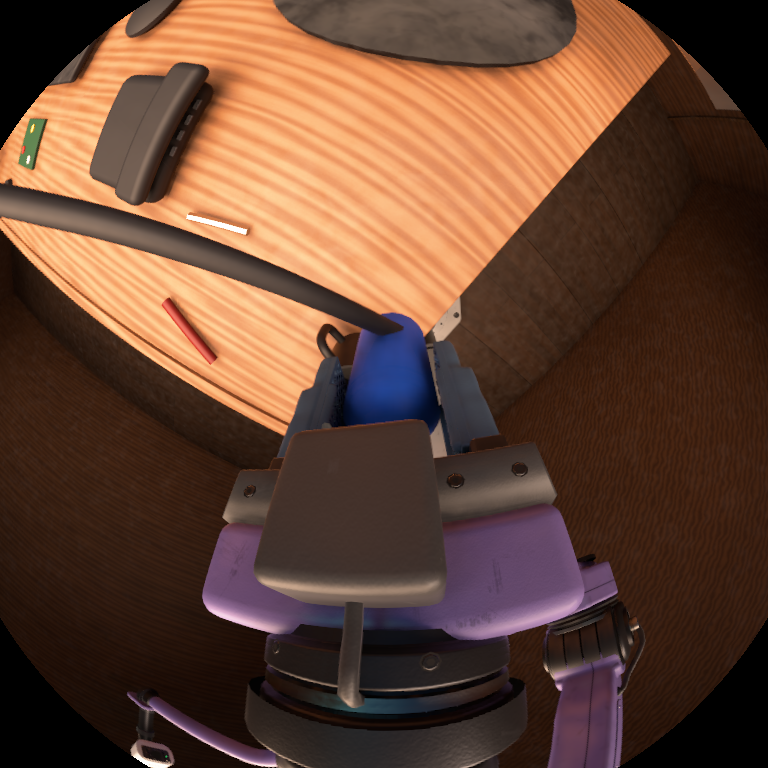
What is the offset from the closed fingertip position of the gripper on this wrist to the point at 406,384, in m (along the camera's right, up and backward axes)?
(0.007, -0.009, 0.036)

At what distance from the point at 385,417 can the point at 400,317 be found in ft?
0.295

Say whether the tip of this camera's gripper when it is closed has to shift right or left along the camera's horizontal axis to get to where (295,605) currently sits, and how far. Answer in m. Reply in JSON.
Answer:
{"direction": "left", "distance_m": 0.022}

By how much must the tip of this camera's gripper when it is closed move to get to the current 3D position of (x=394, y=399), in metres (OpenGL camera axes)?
(0.002, -0.016, 0.039)

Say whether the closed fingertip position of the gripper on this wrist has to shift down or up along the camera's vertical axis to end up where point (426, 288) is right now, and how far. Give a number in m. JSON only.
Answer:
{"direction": "up", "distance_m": 0.111}

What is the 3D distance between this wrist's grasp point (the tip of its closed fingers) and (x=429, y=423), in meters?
0.046

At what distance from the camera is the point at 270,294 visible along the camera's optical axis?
1.067 ft

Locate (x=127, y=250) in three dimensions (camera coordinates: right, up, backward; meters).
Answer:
(-0.415, 0.216, -0.258)

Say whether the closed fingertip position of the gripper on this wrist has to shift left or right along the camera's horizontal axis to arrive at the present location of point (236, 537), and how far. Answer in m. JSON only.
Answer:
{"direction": "left", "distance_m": 0.043}

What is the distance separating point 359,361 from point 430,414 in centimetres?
5.0

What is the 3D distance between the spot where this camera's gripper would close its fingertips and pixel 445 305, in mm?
214

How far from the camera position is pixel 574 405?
3.355ft

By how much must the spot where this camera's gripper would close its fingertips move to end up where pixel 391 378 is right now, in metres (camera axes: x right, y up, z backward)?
(0.001, -0.006, 0.036)

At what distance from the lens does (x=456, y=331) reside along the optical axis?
1.152 meters

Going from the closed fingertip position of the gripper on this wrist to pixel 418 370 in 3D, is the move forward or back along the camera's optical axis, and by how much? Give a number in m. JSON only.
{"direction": "back", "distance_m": 0.025}

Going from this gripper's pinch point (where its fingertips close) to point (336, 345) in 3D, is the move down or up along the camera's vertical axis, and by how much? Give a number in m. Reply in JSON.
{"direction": "up", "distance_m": 0.042}

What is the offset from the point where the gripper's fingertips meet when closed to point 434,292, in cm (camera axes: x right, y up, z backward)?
(6.1, 10.7, -16.7)

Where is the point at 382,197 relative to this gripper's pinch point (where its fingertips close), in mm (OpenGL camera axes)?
(-4, 202, -98)

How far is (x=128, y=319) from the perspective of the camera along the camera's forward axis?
33.0 centimetres

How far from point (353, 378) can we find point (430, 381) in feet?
0.129
